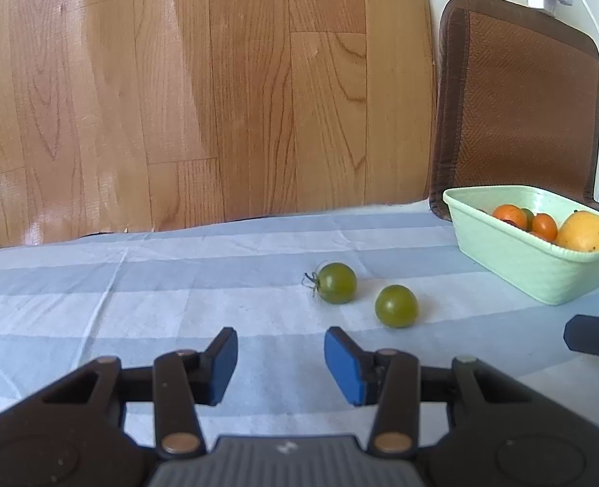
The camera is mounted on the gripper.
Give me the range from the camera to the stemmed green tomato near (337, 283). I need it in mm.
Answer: 241 mm.
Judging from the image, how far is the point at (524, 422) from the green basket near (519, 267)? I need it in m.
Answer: 0.233 m.
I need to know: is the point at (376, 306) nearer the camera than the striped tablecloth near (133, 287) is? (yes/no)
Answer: Yes.
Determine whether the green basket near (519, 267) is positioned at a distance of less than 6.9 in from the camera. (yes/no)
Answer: No.
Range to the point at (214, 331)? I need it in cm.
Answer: 22.0 cm.
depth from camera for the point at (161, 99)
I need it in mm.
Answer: 365 mm.
